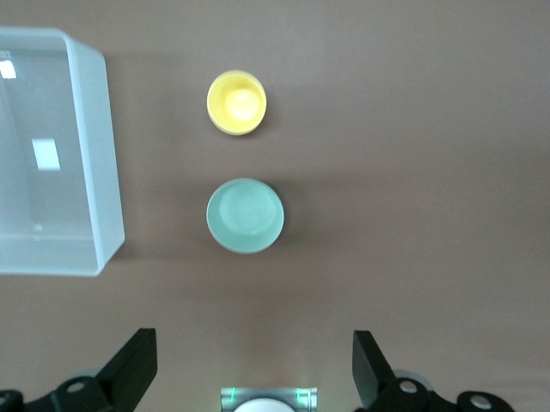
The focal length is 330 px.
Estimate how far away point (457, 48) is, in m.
0.481
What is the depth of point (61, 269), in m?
0.505
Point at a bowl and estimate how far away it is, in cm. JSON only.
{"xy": [235, 100], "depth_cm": 49.6}
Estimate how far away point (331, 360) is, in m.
0.658
